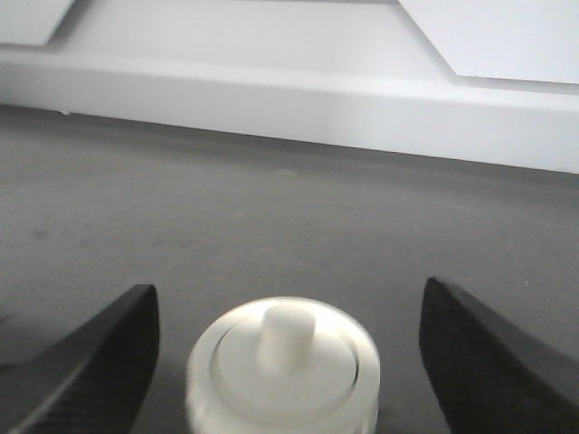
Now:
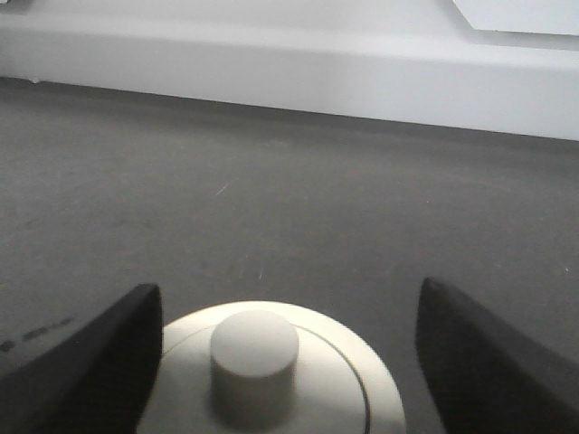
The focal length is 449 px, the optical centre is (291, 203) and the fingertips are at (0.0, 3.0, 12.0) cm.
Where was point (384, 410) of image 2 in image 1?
[367, 368]
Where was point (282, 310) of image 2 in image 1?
[301, 305]
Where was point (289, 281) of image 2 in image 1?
[300, 290]
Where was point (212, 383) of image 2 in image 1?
[259, 345]
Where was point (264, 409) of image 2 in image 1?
[292, 359]
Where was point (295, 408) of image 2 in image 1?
[312, 359]
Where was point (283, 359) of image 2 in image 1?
[307, 327]
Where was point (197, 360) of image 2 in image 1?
[250, 332]
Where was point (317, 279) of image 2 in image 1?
[323, 289]
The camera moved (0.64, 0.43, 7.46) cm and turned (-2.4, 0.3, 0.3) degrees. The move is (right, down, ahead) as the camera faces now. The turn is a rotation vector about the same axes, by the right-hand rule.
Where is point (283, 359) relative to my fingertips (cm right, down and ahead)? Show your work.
In image 1: (307, 327)
Lens distortion: small
With the camera's turn undone = (307, 327) rotated by (2.4, -0.3, -0.3) degrees = (305, 307)
Parallax in y = 307 - 359 = -52 px
Pixels from centre = 307 - 203 = 104 px
Depth = (focal length * move down - pixels from centre * move ahead) / parallax = (449 * 0.43 - 104 * 7.46) / (-52) = (193.07 - 775.84) / (-52) = -582.77 / (-52) = 11.2 cm
Right of the camera = (x - centre x) * depth / focal length = (283 - 291) * 11.2 / 449 = -0.2 cm
Down from the camera = (y - centre y) * depth / focal length = (359 - 203) * 11.2 / 449 = 3.9 cm
From the fingertips = (right, down, depth) - fingertips = (-0.2, 3.9, 11.2) - (0.0, 3.0, 12.0) = (-0.2, 0.9, -0.8) cm
Would closing now pinch that exact spot? yes
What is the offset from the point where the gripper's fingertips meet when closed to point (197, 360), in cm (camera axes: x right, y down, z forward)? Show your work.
In image 1: (250, 332)
Lens distortion: small
With the camera's turn undone = (250, 332) rotated by (2.4, -0.3, -0.3) degrees = (249, 312)
Parallax in x = 249 - 197 = 52 px
Pixels from centre = 249 - 291 = -42 px
Depth = (focal length * move right - pixels from centre * move ahead) / parallax = (449 * 0.64 - (-42) * 7.46) / 52 = (287.36 - (-313.32)) / 52 = 600.68 / 52 = 11.6 cm
Right of the camera = (x - centre x) * depth / focal length = (197 - 291) * 11.6 / 449 = -2.4 cm
Down from the camera = (y - centre y) * depth / focal length = (360 - 203) * 11.6 / 449 = 4.1 cm
From the fingertips = (right, down, depth) - fingertips = (-2.4, 4.1, 11.6) - (0.0, 3.0, 12.0) = (-2.4, 1.1, -0.4) cm
Would closing now pinch that exact spot? maybe
